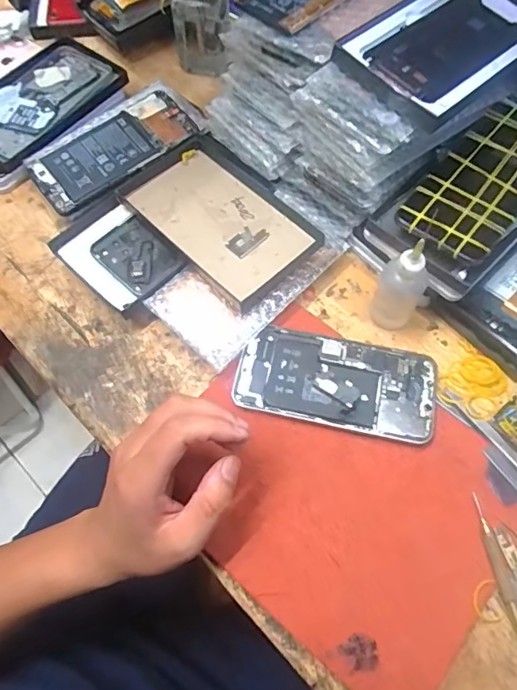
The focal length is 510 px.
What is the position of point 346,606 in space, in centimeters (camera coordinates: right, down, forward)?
(6.1, 18.0, 35.0)

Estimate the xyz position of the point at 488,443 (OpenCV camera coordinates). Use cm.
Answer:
(17.9, 7.7, 39.5)

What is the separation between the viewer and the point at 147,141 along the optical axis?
19.85 inches

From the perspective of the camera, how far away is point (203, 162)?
0.496 metres

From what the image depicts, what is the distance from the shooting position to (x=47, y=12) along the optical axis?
61.9 cm

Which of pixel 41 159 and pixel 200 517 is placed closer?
pixel 200 517

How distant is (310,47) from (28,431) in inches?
37.62

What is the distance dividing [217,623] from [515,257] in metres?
0.446

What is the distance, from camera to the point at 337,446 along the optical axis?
0.395 meters

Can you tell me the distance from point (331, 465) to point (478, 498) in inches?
4.31

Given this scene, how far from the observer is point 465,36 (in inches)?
15.76

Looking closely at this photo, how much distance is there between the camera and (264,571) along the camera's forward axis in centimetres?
36.0

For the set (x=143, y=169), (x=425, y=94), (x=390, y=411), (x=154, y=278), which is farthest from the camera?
(x=143, y=169)

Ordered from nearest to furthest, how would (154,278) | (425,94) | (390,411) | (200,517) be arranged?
(200,517) → (425,94) → (390,411) → (154,278)

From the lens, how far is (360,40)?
0.376 m

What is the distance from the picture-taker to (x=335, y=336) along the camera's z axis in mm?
438

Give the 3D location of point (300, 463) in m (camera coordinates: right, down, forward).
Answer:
(0.033, 0.091, 0.390)

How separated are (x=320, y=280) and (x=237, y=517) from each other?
225mm

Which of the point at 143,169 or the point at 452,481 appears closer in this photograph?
the point at 452,481

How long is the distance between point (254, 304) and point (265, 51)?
0.683ft

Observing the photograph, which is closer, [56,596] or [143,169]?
[56,596]

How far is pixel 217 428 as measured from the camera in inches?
12.29

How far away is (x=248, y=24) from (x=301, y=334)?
0.838 feet
